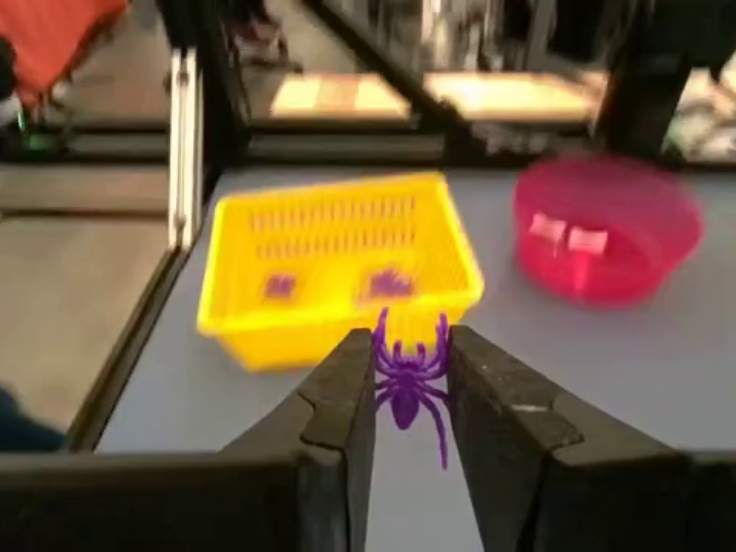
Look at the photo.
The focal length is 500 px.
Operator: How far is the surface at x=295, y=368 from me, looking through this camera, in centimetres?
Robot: 30.8 cm
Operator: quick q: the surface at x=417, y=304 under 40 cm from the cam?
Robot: yes
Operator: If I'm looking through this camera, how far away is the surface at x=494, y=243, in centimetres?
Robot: 38.1 cm
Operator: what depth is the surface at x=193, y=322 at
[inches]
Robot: 13.4 in
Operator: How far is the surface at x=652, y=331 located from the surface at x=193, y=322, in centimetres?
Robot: 30.0 cm
